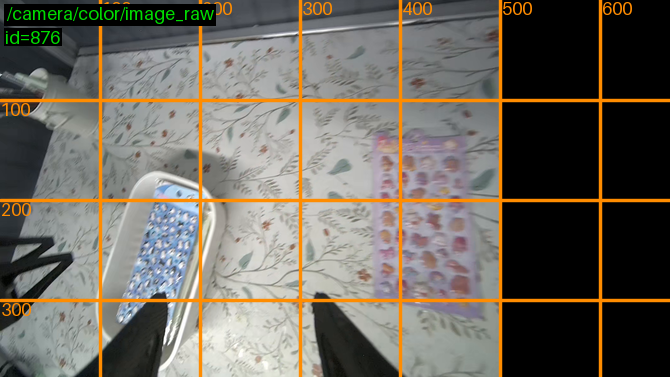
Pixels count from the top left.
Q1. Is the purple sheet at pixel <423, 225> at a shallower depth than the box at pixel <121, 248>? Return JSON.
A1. {"result": true}

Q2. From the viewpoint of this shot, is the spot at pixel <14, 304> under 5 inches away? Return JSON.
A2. {"result": false}

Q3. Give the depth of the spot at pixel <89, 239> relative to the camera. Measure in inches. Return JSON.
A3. {"result_in": 17.6}

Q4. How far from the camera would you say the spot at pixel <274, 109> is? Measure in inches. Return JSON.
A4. {"result_in": 14.1}

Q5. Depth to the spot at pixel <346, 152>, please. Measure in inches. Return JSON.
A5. {"result_in": 12.3}

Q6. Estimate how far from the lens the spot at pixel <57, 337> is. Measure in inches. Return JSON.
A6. {"result_in": 16.9}

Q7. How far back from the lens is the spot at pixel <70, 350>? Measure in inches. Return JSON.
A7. {"result_in": 16.2}

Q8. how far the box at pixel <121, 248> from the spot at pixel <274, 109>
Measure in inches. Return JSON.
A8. {"result_in": 12.9}

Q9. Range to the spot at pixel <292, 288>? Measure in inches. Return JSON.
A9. {"result_in": 12.0}

